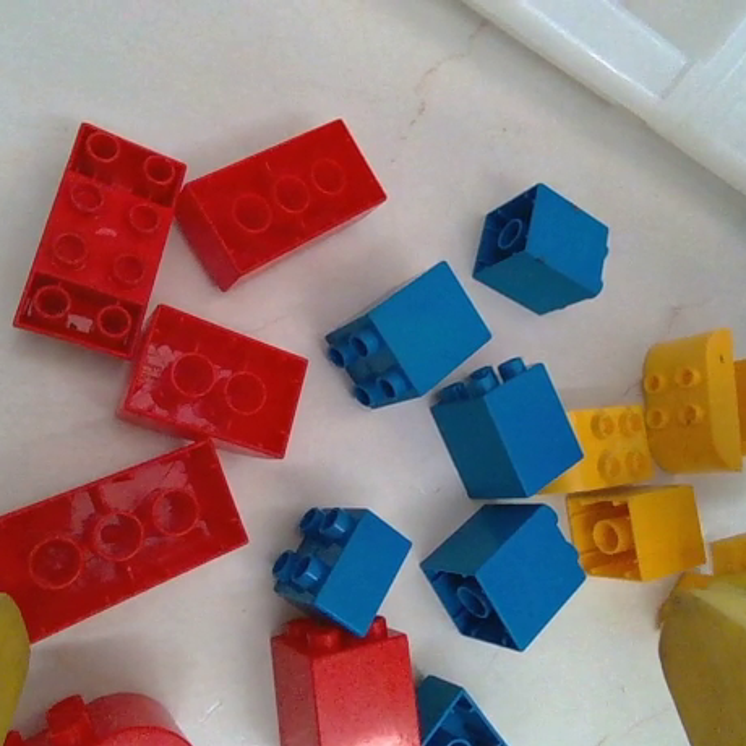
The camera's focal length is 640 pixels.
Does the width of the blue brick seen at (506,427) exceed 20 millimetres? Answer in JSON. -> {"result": true}
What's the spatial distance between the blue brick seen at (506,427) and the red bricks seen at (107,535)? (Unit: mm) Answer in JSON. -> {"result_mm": 130}
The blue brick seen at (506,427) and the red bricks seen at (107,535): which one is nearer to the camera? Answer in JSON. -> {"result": "red bricks"}
